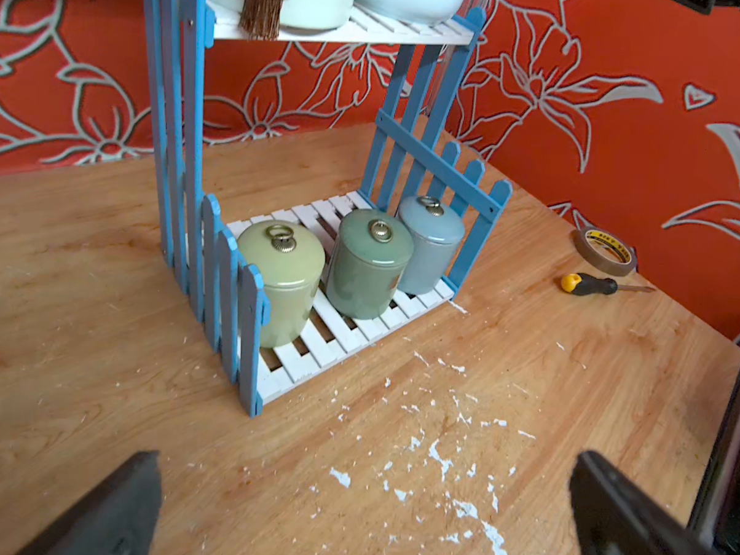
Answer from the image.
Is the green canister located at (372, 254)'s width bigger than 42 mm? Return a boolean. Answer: True
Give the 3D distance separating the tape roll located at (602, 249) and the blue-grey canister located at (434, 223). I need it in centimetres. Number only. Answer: 44.4
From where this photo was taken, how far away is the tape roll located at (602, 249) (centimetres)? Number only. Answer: 73.2
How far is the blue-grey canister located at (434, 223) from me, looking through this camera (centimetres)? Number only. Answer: 45.6
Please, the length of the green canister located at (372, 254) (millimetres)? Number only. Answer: 110
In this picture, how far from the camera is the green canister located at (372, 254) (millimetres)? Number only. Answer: 403
